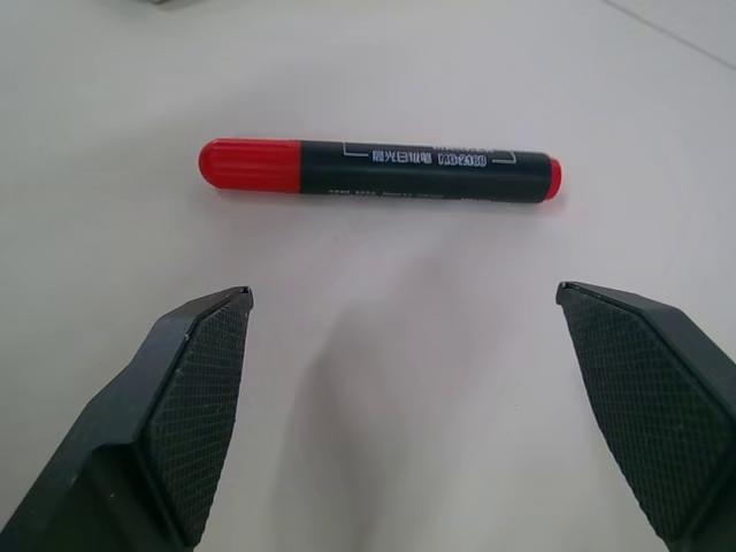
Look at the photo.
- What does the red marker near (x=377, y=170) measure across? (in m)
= 0.016
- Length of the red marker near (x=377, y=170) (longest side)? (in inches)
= 4.7
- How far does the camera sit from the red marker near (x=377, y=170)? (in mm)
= 144
